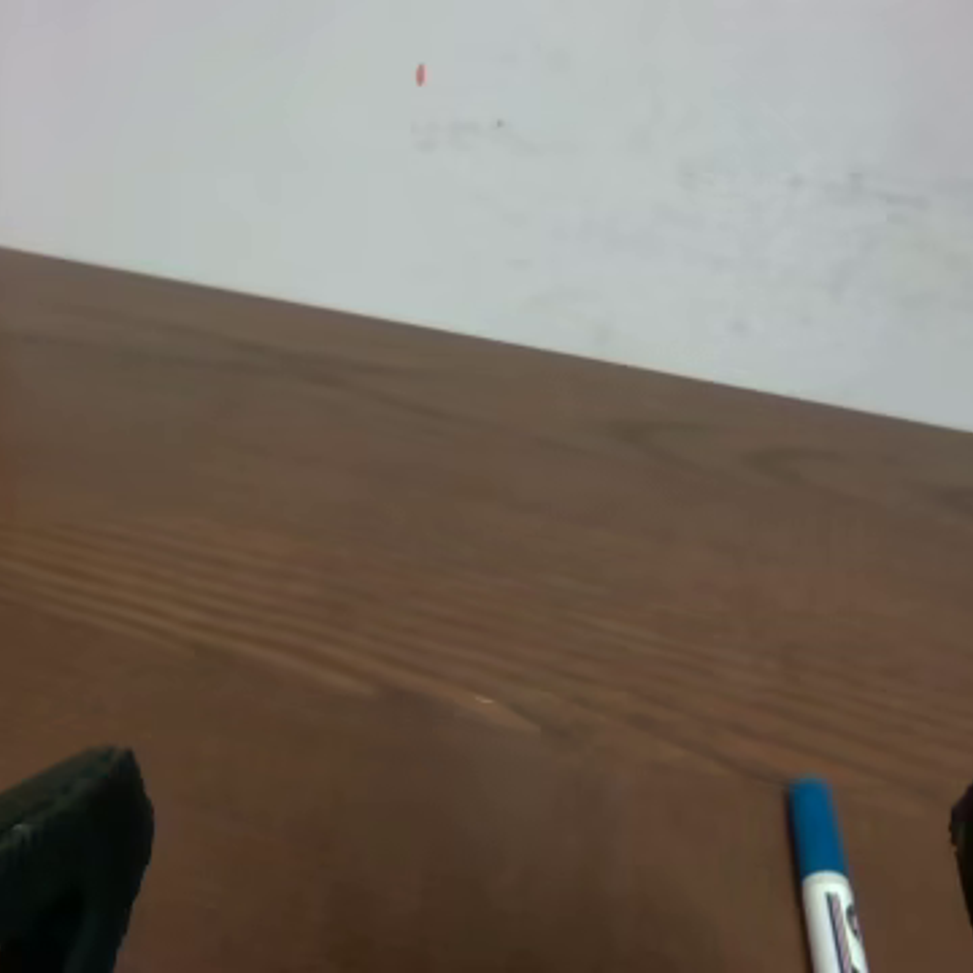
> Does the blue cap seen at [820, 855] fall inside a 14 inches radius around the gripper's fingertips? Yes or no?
Yes
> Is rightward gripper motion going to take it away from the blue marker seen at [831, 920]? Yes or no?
No
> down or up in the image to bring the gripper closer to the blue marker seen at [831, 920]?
Down
